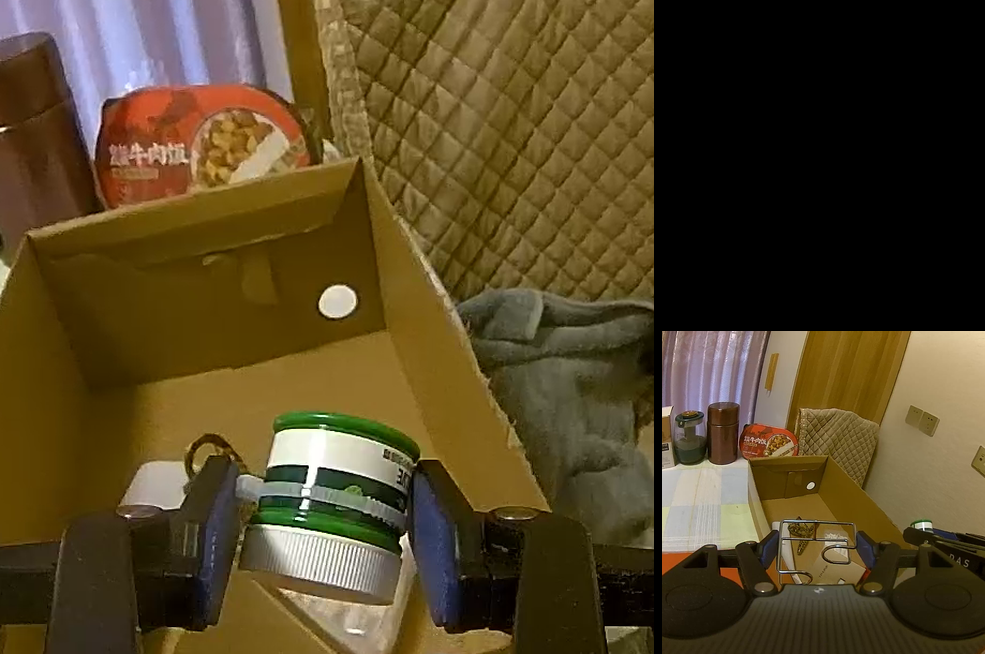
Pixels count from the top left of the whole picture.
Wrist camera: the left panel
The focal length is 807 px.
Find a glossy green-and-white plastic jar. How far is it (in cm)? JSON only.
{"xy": [337, 489], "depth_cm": 13.0}
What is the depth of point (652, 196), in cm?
76.8
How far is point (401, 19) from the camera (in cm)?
68.1
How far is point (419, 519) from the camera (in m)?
0.12
